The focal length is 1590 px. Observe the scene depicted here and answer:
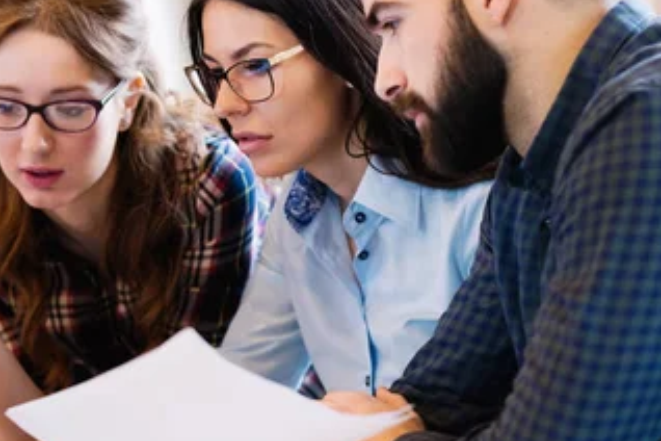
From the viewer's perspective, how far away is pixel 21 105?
2.17 meters

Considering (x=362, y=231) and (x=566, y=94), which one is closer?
(x=566, y=94)

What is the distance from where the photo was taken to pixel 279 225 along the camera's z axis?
2102 millimetres

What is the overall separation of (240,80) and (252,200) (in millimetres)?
368

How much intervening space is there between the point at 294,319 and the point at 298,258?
103 millimetres

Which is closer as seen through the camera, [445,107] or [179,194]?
[445,107]

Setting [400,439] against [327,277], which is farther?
[327,277]

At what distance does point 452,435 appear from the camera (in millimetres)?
1395

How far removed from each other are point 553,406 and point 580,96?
0.31m

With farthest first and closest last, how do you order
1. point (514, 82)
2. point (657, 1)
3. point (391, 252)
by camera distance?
1. point (657, 1)
2. point (391, 252)
3. point (514, 82)

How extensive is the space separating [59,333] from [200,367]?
1.35 metres

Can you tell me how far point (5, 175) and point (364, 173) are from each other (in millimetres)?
643

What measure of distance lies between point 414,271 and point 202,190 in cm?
48

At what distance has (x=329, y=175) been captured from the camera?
2.04 m

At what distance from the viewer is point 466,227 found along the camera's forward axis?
1888mm

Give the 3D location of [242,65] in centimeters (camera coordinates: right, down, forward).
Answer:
(-11, -19, 200)

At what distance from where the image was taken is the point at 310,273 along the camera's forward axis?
205cm

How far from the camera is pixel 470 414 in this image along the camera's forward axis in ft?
4.73

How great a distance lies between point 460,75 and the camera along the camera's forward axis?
1.36 metres

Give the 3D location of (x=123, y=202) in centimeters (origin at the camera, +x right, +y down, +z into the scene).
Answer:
(-30, -3, 233)

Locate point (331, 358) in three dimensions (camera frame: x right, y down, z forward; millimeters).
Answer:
(1, 179, 2054)

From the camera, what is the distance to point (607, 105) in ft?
3.67

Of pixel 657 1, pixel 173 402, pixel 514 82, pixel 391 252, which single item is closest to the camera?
pixel 173 402
